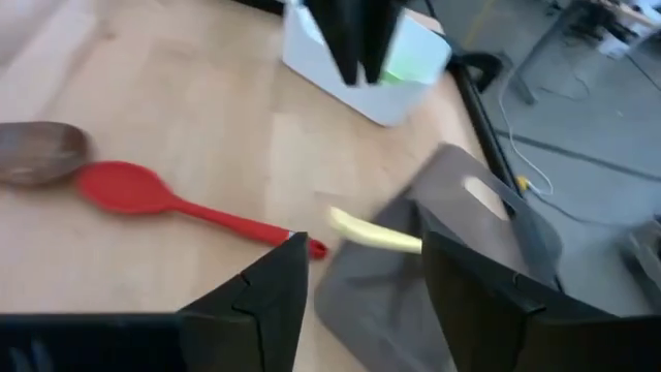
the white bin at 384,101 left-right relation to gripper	right
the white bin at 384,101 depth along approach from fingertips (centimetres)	31
